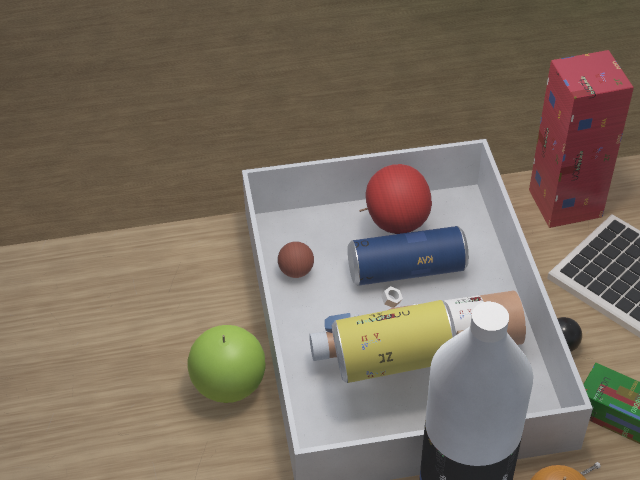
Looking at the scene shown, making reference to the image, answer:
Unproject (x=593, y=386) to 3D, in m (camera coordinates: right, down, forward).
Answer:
(0.286, 0.153, 1.238)

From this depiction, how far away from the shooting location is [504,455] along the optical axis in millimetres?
1041

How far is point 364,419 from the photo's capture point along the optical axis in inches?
49.43

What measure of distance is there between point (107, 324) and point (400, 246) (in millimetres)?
346

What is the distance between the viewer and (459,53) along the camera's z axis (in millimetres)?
2760

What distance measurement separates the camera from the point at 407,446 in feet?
3.833

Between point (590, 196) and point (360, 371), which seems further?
point (590, 196)

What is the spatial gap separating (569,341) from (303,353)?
0.958ft

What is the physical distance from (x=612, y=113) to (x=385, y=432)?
1.434ft

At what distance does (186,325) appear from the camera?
4.421 feet

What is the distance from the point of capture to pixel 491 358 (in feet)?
3.169

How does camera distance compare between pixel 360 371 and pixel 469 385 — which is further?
pixel 360 371

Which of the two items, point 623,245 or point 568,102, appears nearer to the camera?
point 568,102

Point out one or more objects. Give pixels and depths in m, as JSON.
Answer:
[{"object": "can", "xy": [391, 340], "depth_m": 1.197}, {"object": "bottle", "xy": [476, 402], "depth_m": 0.980}]

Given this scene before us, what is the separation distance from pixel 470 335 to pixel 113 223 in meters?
1.540

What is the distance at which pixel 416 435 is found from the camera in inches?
45.55

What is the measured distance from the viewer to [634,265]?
1.379 meters

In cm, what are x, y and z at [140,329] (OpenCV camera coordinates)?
(-20.4, 10.2, 134.4)
